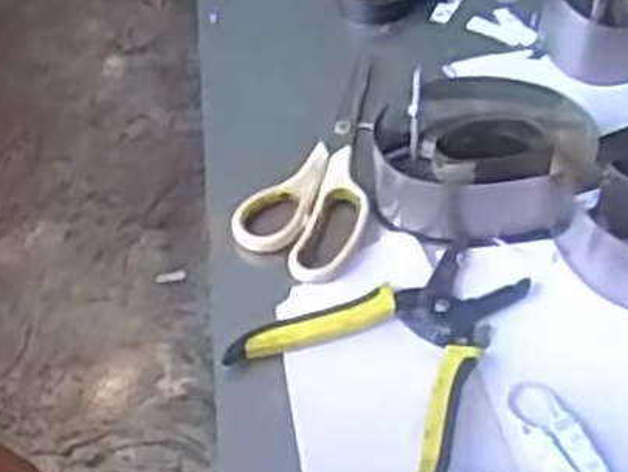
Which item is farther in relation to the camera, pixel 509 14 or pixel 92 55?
pixel 92 55

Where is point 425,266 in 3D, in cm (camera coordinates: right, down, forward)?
(6.6, 1.8, 63.8)

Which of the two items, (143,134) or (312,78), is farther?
(143,134)

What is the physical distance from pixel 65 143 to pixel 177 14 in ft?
1.16

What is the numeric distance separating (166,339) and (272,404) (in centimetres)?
96.8

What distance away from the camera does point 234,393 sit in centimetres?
61.0

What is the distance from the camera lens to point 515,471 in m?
0.55

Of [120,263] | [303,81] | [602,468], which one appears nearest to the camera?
[602,468]

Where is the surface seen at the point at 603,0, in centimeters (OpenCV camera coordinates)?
(20.0, -16.3, 74.6)

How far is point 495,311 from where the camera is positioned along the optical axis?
618 mm

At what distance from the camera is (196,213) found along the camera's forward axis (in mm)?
1757

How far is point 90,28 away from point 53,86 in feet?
0.47

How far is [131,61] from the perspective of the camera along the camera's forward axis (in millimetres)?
1935

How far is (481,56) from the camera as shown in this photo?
757 mm

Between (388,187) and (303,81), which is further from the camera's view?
(303,81)

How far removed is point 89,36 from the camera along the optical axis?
6.642ft

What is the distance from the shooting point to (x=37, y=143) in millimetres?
1852

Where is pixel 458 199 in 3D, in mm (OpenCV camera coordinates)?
(83, -21, 628)

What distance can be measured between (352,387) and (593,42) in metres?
0.29

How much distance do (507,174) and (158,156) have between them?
126.4 centimetres

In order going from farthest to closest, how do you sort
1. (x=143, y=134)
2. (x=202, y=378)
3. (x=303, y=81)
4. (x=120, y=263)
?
(x=143, y=134) > (x=120, y=263) > (x=202, y=378) > (x=303, y=81)

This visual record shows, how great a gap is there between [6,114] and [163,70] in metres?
0.28

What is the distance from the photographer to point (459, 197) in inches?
24.64
